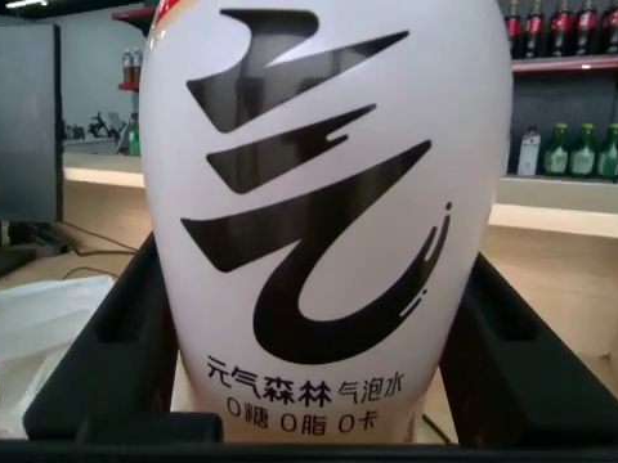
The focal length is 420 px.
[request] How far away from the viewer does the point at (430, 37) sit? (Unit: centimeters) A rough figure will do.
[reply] I'd say 6 cm.
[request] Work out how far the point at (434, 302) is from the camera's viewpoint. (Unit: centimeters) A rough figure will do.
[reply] About 8 cm.
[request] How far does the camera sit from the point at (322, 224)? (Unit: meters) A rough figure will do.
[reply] Estimated at 0.07 m.
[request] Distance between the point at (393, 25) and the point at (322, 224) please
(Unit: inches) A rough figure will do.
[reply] Best guess: 1 in.
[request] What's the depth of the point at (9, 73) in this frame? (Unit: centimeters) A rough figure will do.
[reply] Approximately 48 cm.
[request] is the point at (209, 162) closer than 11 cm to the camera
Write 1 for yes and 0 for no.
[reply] 1
